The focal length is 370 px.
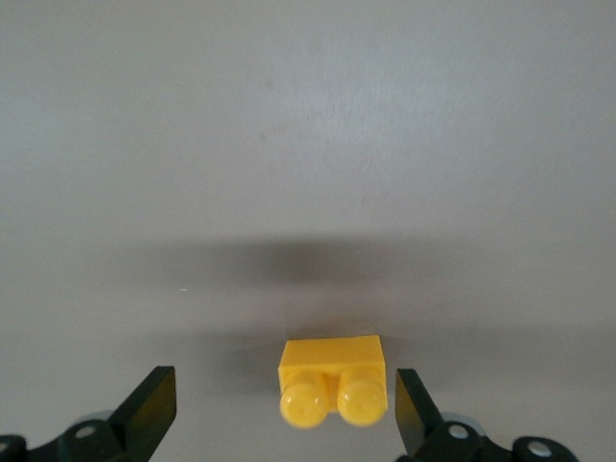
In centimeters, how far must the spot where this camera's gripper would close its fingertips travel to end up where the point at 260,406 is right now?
10.6

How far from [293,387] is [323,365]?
0.022 meters

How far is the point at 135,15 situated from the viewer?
0.720ft

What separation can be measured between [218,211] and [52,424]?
7.82 inches

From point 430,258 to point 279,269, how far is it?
0.310ft

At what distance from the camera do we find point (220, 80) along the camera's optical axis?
0.222m

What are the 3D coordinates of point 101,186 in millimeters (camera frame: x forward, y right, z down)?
(236, -133, -31)

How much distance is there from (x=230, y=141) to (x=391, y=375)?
0.181 metres

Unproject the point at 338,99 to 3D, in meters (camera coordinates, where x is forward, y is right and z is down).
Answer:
(0.220, 0.016, -0.080)

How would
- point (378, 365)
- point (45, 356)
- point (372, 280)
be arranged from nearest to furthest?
point (378, 365) → point (372, 280) → point (45, 356)

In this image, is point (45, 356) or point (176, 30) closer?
point (176, 30)

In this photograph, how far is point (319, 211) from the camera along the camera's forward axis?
0.756 ft

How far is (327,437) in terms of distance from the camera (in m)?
0.253

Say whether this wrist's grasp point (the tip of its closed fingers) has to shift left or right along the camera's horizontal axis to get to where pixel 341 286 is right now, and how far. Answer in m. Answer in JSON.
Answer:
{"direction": "right", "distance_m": 0.029}

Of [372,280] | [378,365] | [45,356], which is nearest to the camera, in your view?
[378,365]

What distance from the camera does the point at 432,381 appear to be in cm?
24.3

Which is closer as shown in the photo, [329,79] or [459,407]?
[329,79]

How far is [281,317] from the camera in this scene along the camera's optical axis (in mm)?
242

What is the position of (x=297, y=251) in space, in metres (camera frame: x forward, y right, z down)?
(0.235, -0.008, 0.010)

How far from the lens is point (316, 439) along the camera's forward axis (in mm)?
254

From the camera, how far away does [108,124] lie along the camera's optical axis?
23.0cm

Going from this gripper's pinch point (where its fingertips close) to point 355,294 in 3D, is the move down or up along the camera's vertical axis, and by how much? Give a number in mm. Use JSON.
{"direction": "up", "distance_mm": 25}

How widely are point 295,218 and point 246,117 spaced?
0.067 meters

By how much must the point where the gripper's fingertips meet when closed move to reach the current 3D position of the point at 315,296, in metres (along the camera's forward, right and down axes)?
(0.074, 0.013, -0.023)

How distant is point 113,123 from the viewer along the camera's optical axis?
23.0 cm

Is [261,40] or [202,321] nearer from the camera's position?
[261,40]

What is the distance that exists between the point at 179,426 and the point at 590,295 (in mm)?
283
